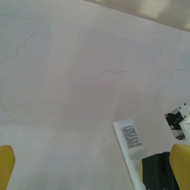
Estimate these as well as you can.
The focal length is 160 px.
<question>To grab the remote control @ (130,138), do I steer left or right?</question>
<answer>Right.</answer>
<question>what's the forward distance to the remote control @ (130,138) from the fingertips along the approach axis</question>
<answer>17.5 cm.</answer>
